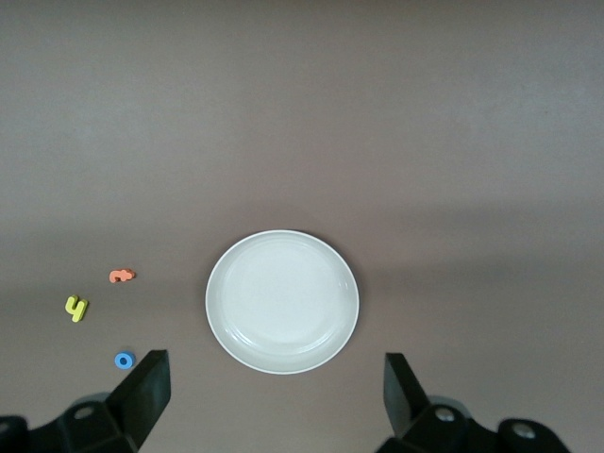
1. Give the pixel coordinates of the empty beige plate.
x=282, y=302
